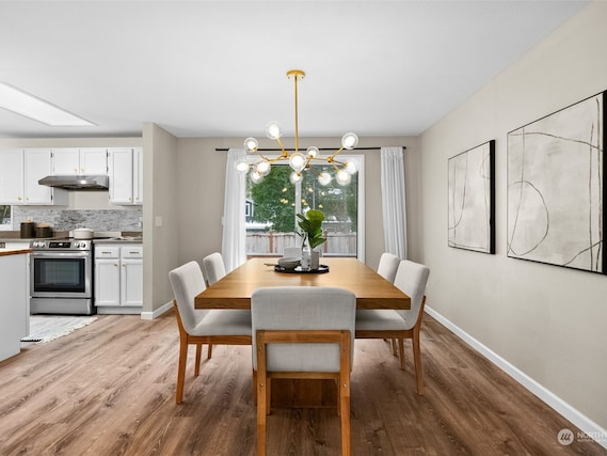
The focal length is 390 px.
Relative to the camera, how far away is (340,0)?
87.1 inches

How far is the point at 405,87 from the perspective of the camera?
11.7ft

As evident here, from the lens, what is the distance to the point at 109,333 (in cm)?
409

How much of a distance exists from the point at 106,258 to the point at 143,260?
533mm

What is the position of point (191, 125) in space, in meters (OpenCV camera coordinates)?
(-1.40, -1.28, 4.89)

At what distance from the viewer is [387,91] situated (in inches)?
145

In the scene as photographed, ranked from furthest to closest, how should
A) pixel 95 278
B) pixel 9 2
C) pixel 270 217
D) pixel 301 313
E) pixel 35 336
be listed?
1. pixel 270 217
2. pixel 95 278
3. pixel 35 336
4. pixel 9 2
5. pixel 301 313

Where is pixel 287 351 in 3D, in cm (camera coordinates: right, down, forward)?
(-8, 60, 191)

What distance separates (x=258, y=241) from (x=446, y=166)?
2.80 meters

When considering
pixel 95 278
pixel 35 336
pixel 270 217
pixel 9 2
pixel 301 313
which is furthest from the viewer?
pixel 270 217

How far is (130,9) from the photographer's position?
2.26 m

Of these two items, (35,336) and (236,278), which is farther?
(35,336)

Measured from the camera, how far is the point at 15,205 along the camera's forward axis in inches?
214

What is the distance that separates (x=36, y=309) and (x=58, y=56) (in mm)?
3412

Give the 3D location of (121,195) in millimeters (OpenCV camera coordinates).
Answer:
(-2416, -424, 5150)

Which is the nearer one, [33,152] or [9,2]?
[9,2]

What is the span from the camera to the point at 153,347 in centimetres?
364

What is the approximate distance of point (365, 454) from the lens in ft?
6.51

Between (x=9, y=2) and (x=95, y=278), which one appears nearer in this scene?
(x=9, y=2)

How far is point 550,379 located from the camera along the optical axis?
2541 mm

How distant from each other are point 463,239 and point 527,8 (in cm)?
217

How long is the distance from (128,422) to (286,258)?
1558mm

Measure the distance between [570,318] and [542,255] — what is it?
1.42 feet
